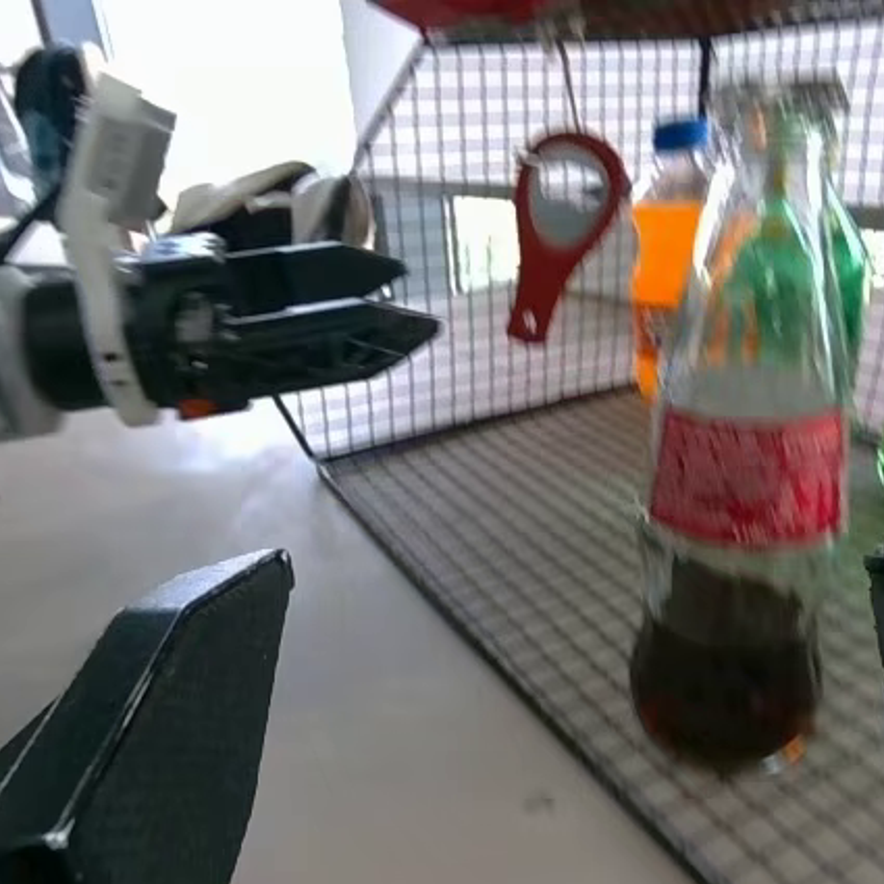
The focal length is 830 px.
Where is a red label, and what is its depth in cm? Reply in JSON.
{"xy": [737, 483], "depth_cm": 20.3}
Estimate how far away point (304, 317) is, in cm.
28.2
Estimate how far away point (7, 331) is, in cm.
27.5
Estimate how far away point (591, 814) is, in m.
0.23
